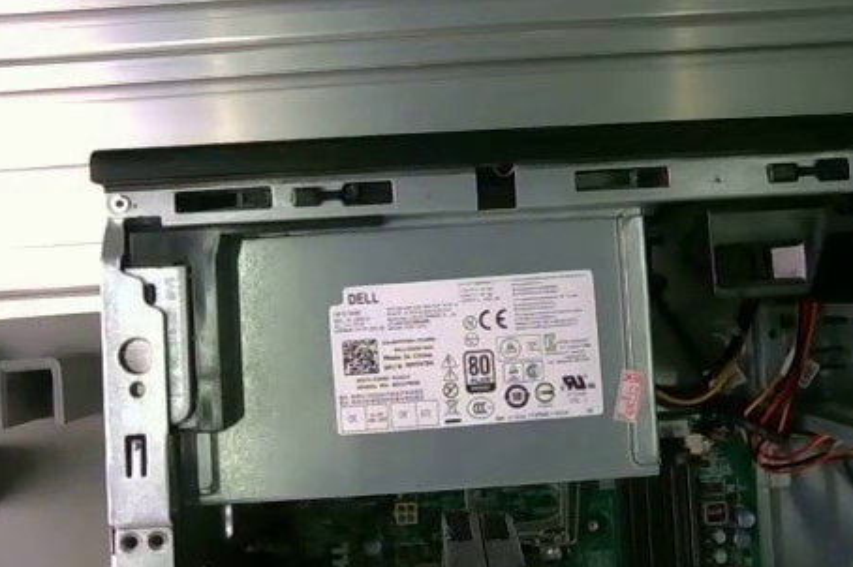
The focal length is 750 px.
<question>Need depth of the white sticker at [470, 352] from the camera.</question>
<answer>Around 8.5 inches</answer>
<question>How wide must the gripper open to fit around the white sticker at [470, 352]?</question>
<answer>Around 1.6 inches</answer>
